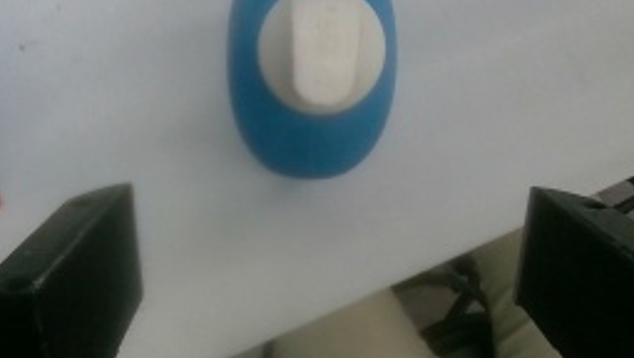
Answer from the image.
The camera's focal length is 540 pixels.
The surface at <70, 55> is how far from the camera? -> 0.309 m
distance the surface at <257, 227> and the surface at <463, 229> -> 0.128 m
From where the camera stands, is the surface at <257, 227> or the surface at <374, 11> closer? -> The surface at <374, 11>
